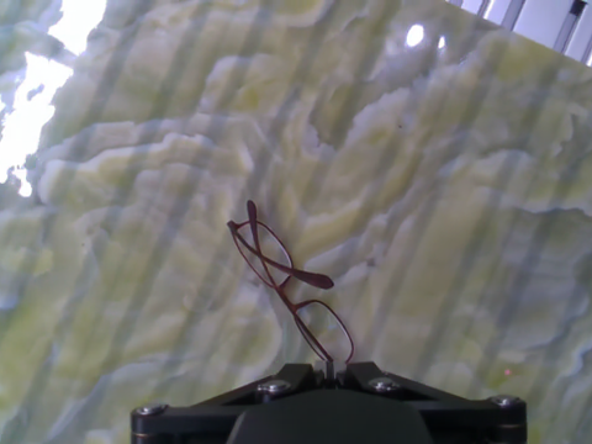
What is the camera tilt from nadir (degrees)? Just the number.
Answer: 4
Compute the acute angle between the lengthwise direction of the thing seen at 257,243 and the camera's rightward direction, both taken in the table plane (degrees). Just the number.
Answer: 53
